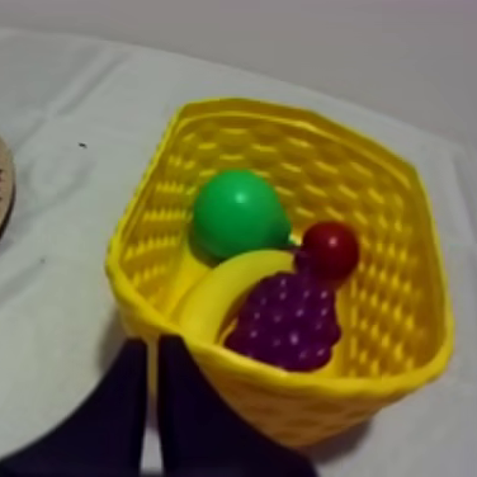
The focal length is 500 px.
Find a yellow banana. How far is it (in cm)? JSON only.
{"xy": [221, 291], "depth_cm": 31.4}
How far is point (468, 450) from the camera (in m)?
0.284
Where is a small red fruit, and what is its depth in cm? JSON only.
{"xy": [330, 250], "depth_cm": 35.2}
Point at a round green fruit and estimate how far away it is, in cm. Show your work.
Position in the image: (239, 213)
Endpoints: (191, 222), (279, 204)
Size in pixels = sqrt((279 - 191)**2 + (222 - 204)**2) = 90 px
True size ~ 6.6 cm
Distance = focal length * true size / size in pixels = 500 * 6.6 / 90 = 36.7 cm
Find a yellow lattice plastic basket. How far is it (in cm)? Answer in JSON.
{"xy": [391, 216], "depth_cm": 34.0}
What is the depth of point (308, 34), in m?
0.589
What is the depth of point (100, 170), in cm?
44.0
